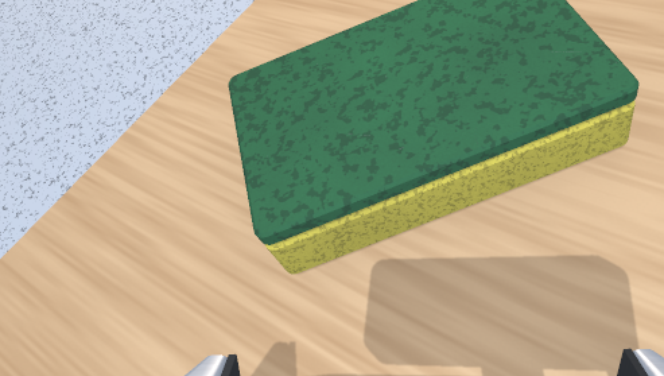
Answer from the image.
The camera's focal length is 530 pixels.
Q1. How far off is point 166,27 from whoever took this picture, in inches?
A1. 11.0 in

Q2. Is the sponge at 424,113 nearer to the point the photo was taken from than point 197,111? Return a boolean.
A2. true

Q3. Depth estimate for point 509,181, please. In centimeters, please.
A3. 15.3 cm

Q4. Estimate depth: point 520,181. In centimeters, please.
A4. 15.5 cm

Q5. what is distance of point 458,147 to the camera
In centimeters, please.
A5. 14.3 cm

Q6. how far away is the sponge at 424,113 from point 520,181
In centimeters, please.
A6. 3.5 cm

